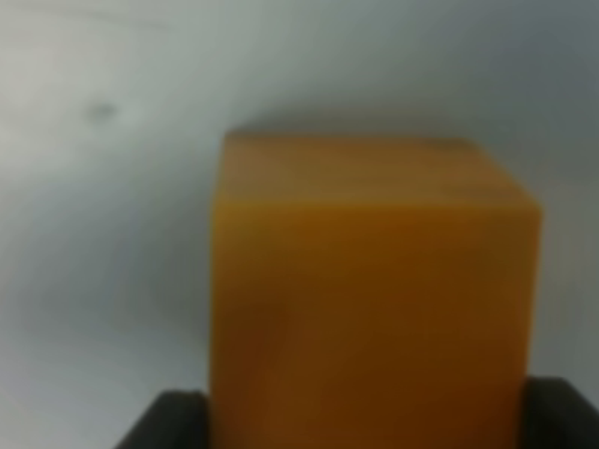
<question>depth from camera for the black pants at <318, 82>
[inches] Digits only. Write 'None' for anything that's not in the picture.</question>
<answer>None</answer>
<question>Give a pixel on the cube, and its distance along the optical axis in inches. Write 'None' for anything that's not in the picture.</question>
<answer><372, 328>, 4 inches</answer>
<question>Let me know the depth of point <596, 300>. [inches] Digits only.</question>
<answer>6</answer>
